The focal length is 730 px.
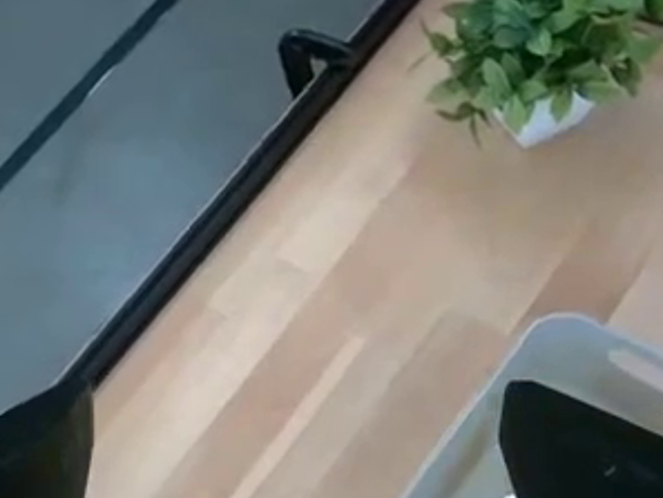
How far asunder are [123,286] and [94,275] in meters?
0.092

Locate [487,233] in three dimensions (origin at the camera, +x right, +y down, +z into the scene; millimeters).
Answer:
(117, -11, 586)

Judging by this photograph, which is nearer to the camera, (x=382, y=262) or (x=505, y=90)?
(x=505, y=90)

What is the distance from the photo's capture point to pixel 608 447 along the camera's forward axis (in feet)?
0.275

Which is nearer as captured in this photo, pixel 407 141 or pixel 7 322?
pixel 407 141

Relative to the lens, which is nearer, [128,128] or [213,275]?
[213,275]

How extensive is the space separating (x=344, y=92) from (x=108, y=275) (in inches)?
47.27

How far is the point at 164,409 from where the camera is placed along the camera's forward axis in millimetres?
540

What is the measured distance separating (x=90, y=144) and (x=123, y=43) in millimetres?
399

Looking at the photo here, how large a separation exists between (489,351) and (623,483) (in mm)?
466

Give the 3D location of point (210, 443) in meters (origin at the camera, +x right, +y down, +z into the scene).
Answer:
(-0.089, 0.144, 0.521)

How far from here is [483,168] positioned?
0.619m

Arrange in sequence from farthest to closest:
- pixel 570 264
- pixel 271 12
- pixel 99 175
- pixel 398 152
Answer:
pixel 271 12
pixel 99 175
pixel 398 152
pixel 570 264

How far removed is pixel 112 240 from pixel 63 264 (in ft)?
0.463

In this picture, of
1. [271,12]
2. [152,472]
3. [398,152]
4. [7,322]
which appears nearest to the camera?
[152,472]

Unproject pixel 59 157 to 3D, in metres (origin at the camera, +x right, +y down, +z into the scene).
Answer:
(-0.774, -0.263, 1.974)

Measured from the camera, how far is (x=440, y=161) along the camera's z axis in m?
0.629

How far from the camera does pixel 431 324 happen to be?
552 millimetres

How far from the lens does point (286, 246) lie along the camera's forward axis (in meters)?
0.605

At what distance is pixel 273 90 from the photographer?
1.977 metres

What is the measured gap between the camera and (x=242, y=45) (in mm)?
2098

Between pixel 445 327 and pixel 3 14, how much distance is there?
7.759 feet

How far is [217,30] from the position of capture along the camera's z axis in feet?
7.066
